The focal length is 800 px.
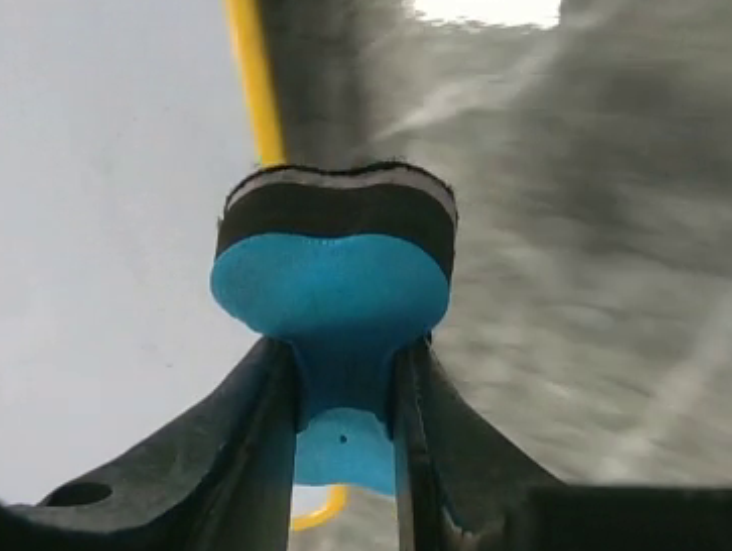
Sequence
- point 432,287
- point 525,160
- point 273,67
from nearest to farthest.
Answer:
point 432,287 < point 525,160 < point 273,67

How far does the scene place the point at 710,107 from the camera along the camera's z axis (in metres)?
0.137

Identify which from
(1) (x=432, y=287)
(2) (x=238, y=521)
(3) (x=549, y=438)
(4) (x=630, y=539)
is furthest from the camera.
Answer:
(3) (x=549, y=438)

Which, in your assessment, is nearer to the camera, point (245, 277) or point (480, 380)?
point (245, 277)

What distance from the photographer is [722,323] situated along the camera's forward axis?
0.534 feet

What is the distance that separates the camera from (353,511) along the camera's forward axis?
0.330 meters

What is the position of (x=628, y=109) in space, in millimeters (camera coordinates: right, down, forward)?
(49, -31, 147)

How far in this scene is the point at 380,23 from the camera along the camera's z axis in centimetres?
17.0

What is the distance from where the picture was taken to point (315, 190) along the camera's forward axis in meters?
0.121

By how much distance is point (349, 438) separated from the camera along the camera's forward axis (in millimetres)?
140

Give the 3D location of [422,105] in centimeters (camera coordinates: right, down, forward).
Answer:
(1.3, -3.8, 17.7)

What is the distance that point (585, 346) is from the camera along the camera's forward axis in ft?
0.625

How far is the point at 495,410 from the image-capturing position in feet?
0.748

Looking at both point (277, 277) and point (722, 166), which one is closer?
point (277, 277)

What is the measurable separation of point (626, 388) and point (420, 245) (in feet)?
0.321

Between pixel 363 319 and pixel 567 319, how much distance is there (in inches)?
3.27

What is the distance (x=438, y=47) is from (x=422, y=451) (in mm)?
100

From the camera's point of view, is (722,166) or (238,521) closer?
(238,521)

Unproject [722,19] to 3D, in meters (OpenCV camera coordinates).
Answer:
(0.058, -0.042, 0.127)

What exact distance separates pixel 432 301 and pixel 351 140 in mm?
87

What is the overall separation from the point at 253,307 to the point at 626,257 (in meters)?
0.086

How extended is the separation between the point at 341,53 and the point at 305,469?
0.094 metres

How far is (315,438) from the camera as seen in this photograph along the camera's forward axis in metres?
0.140
